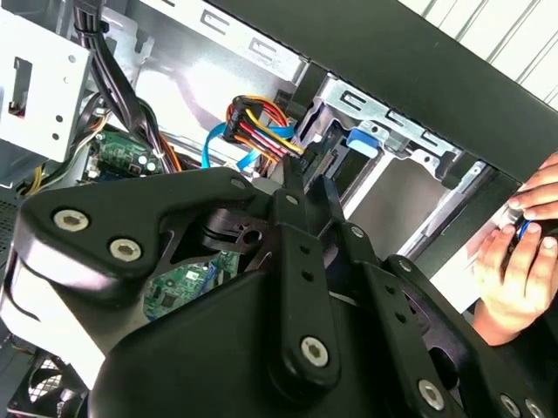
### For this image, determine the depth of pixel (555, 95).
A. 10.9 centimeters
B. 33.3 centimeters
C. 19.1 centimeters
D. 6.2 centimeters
B

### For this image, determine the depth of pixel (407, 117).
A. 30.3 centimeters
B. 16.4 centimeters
B

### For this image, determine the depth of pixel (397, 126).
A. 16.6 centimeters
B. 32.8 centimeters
A

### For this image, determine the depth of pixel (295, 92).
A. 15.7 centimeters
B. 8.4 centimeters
A

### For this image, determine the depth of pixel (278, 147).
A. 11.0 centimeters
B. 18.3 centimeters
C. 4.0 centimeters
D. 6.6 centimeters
B

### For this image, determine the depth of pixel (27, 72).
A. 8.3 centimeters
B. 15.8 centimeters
B

